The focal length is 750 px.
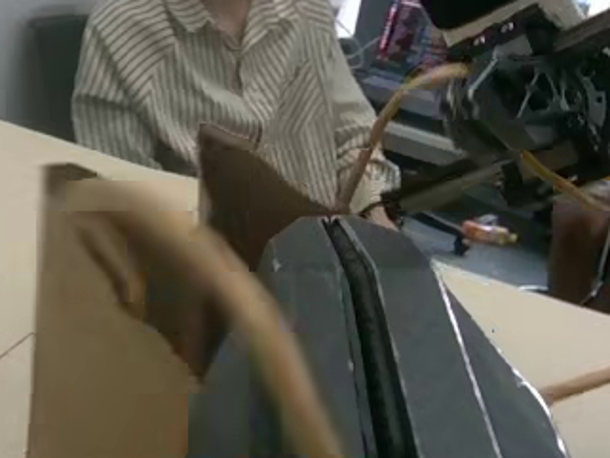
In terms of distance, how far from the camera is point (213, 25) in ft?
3.447

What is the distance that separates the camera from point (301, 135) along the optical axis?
44.92 inches

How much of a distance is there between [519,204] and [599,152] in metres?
0.033

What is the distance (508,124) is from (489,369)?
0.604 feet

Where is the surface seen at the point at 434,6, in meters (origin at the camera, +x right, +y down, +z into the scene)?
(0.048, -0.083, 0.280)

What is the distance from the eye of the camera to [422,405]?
0.064 metres

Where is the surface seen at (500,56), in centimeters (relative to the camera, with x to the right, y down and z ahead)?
(6.4, -5.8, 25.1)

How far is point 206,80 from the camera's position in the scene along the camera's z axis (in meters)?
1.085

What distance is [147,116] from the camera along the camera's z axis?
3.542 ft

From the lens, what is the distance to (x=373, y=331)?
0.070 metres

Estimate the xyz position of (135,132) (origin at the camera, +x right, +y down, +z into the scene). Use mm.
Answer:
(-254, -144, 1099)

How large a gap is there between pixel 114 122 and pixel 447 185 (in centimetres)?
90.0

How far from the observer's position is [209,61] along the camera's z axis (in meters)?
1.080

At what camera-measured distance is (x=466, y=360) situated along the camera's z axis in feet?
0.227

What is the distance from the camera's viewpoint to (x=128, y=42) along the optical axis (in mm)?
1058
